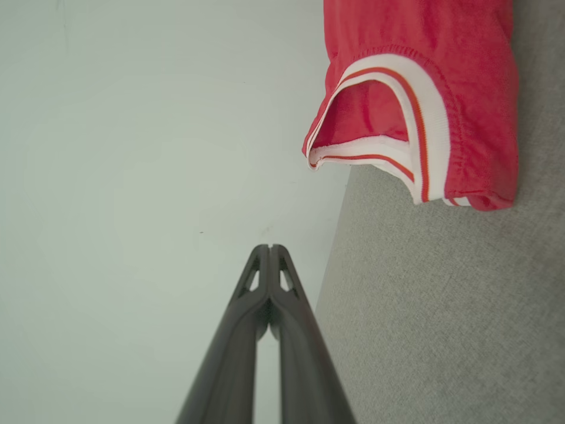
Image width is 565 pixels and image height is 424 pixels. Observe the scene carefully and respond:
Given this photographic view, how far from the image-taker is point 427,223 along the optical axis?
0.716ft

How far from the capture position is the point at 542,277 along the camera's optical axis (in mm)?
132

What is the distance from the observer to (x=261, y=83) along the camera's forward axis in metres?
0.459

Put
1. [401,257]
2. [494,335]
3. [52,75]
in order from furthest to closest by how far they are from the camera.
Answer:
[52,75]
[401,257]
[494,335]

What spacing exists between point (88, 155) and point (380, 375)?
0.502 metres

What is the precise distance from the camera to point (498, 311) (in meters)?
0.150

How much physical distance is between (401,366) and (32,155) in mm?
577

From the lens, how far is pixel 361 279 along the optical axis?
0.331 meters

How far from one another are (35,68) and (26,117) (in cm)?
7.3

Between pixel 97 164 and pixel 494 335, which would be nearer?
pixel 494 335

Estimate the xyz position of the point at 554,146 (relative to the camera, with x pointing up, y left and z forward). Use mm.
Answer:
(31, -127, 137)

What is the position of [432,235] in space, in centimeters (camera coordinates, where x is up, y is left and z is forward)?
(-1.7, -10.8, 21.1)

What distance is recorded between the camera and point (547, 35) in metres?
0.150

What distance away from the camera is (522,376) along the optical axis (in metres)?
0.132

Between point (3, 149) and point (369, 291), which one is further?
point (3, 149)

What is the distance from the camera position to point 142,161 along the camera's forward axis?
46.2 cm

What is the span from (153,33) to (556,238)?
1.651ft
